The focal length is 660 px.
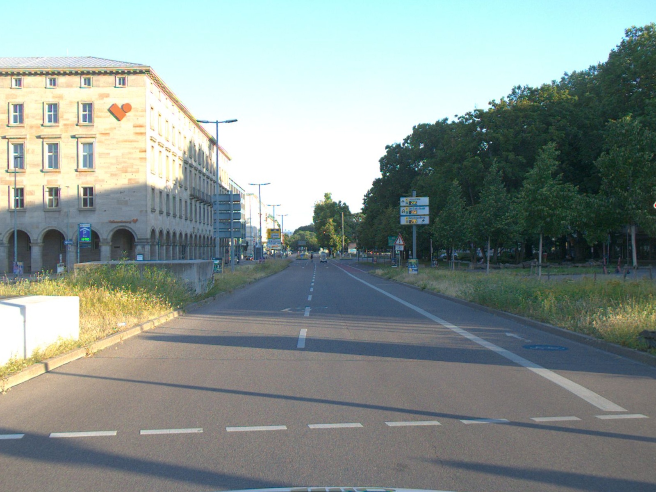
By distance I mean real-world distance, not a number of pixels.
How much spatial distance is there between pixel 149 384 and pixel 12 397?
59.0 inches

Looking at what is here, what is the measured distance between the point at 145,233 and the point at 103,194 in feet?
18.9

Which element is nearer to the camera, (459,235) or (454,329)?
(454,329)

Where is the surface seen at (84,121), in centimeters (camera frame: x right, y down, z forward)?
(-2717, -1325, 7313)

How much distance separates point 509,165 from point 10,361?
65393 mm

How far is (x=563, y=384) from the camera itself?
811 centimetres

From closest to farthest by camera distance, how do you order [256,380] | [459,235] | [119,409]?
[119,409] → [256,380] → [459,235]

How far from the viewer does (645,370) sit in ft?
30.7

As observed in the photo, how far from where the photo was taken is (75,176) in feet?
221

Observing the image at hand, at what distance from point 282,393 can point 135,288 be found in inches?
464

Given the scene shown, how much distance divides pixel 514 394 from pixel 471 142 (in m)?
62.9

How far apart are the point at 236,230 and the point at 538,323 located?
30.5 meters

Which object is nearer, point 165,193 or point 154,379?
point 154,379

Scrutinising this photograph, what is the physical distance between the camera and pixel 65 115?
67.4 m

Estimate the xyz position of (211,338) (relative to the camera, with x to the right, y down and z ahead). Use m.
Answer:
(-2.18, 1.66, 12.35)

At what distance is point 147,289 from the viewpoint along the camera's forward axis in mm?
17668

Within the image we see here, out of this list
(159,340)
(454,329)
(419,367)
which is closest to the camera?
(419,367)

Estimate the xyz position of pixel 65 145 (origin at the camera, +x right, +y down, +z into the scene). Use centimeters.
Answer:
(-2700, -985, 6734)

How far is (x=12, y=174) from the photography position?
67.2m

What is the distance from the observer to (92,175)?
6731cm

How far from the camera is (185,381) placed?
8.09 metres

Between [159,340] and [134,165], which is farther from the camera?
[134,165]

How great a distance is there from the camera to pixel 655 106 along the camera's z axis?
208ft
